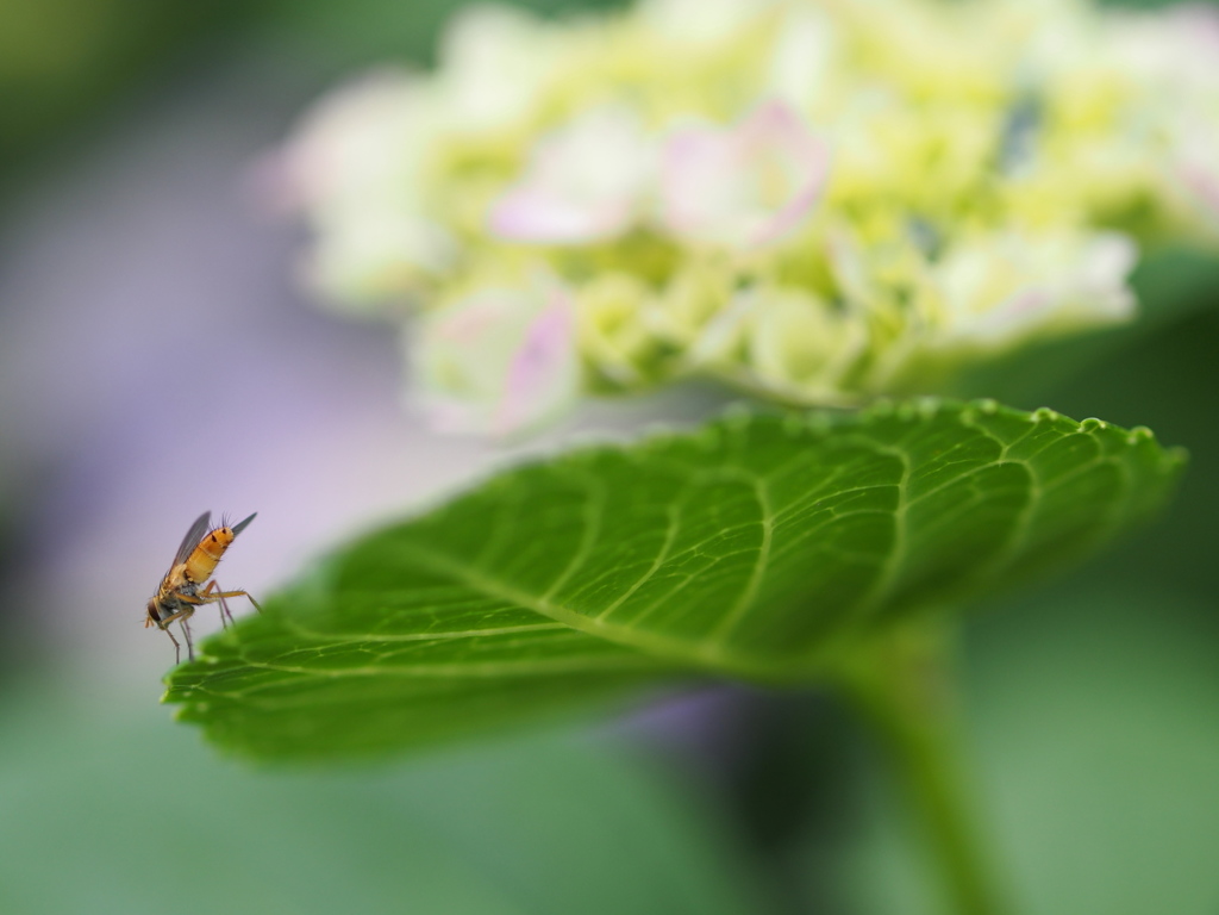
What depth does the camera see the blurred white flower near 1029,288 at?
0.113 m
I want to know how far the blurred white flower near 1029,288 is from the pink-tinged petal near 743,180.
0.019 m
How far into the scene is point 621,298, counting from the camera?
0.117 m
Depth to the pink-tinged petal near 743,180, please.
0.117 m
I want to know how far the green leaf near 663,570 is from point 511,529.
0.013 m
